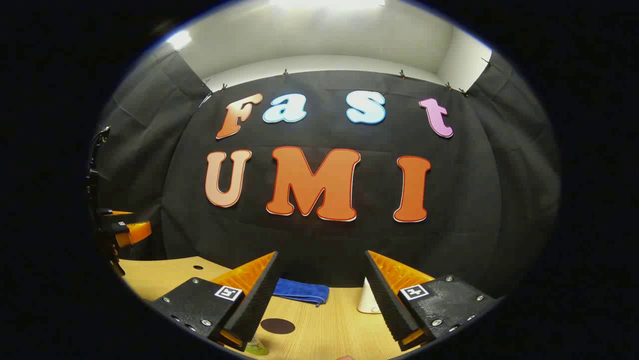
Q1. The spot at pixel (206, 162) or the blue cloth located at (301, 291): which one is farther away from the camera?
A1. spot at pixel (206, 162)

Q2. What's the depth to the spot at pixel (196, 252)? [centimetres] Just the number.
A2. 55.3

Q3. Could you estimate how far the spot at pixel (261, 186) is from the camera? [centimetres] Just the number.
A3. 53.9

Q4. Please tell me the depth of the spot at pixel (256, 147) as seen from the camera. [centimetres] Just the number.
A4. 57.6

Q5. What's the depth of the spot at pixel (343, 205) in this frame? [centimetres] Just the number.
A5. 47.8

